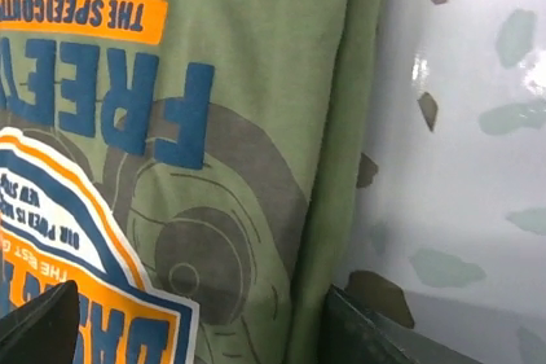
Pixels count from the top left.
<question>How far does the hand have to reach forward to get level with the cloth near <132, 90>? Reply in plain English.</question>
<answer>Measured along the approach axis, the fingertips are short of the cloth near <132, 90> by 3.8 centimetres.</answer>
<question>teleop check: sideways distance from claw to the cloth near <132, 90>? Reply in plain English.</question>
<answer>Laterally, the cloth near <132, 90> lies away from the gripper tips by 1.7 centimetres left.</answer>
